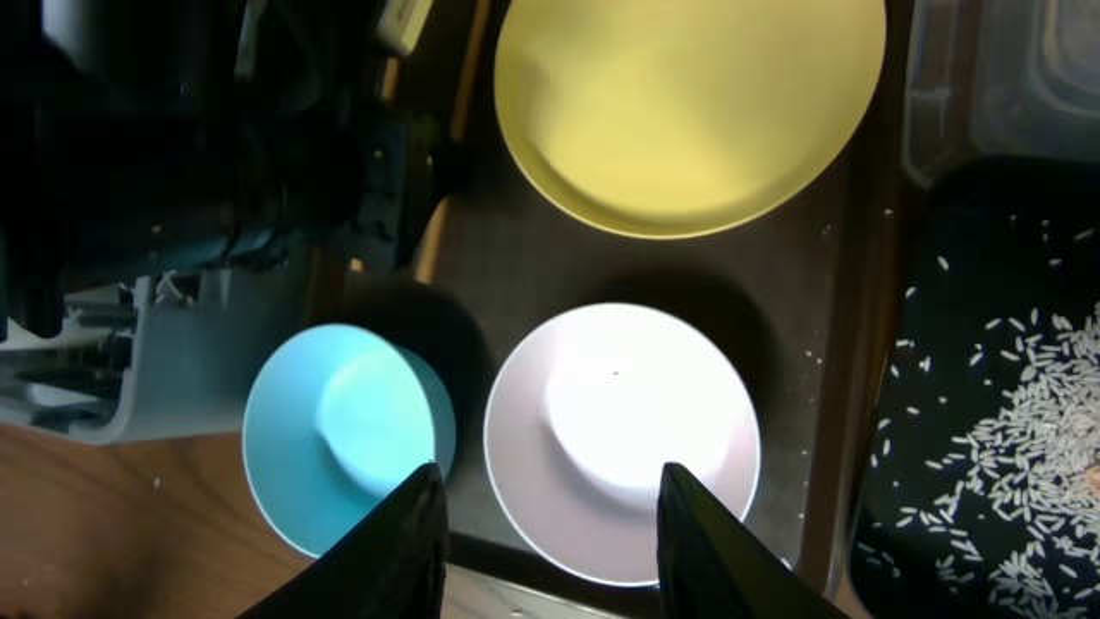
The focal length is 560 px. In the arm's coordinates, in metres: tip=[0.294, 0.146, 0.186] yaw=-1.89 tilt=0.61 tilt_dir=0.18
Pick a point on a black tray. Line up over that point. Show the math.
Black tray: at (987, 275)
Where the gripper would land: (669, 414)
Offset right in the image ~ 0.136 m
Offset up in the image ~ 0.063 m
Image right, in the arm's axes = (cos(yaw), sin(yaw)) = (cos(-1.89), sin(-1.89)) = (-0.314, -0.949)
Image up, in the arm's axes = (-sin(yaw), cos(yaw)) = (0.949, -0.314)
Move = offset right * image right + offset up * image up = 0.136 * (-0.314, -0.949) + 0.063 * (0.949, -0.314) = (0.017, -0.149) m
Target = tip + move = (0.294, 0.146) + (0.017, -0.149) = (0.311, -0.003) m
Length of the move = sqrt(0.017**2 + (-0.149)**2) = 0.150 m
Lined up to begin with (within 0.02 m)? 0.150 >= 0.02, so no
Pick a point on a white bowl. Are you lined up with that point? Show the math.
White bowl: at (619, 430)
Where the gripper would land: (669, 414)
Offset right in the image ~ -0.026 m
Offset up in the image ~ -0.008 m
Image right, in the arm's axes = (cos(yaw), sin(yaw)) = (cos(-1.89), sin(-1.89)) = (-0.314, -0.949)
Image up, in the arm's axes = (-sin(yaw), cos(yaw)) = (0.949, -0.314)
Move = offset right * image right + offset up * image up = -0.026 * (-0.314, -0.949) + (-0.008) * (0.949, -0.314) = (0.001, 0.027) m
Target = tip + move = (0.294, 0.146) + (0.001, 0.027) = (0.295, 0.173) m
Length of the move = sqrt(0.001**2 + 0.027**2) = 0.027 m
Lined up (within 0.02 m)? 0.027 >= 0.02, so no
